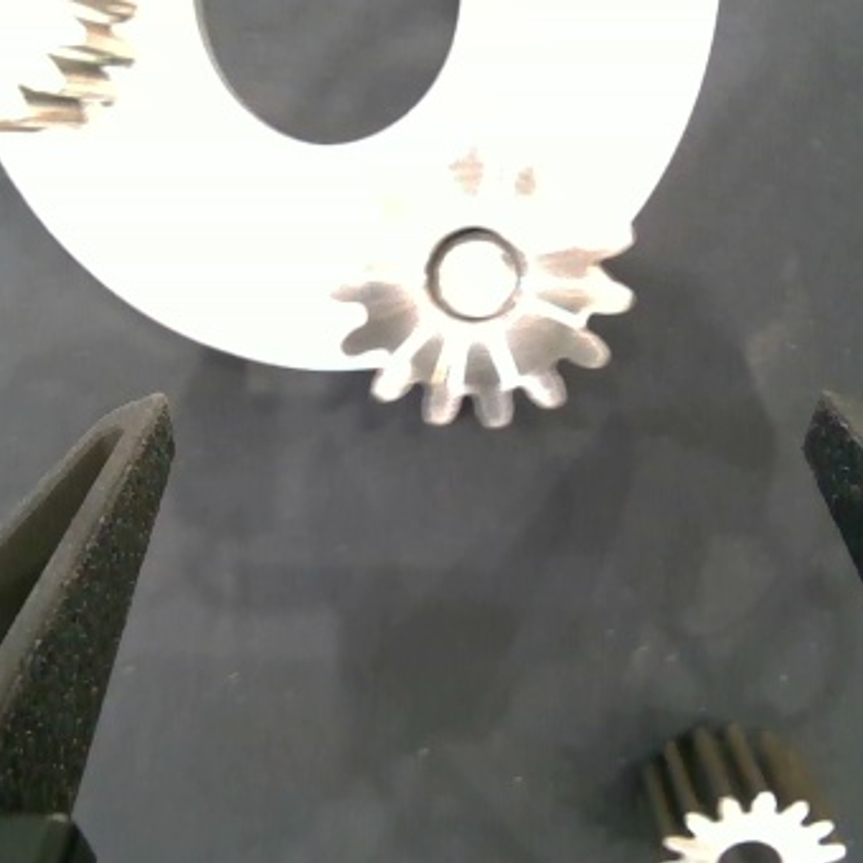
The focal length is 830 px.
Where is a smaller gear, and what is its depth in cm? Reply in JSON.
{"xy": [744, 828], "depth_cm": 18.3}
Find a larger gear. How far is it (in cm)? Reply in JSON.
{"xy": [486, 288], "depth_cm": 13.0}
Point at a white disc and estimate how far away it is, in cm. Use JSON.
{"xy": [214, 214], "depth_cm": 16.4}
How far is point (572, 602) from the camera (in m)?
0.196
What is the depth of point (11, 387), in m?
0.185
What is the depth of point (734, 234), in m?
0.164
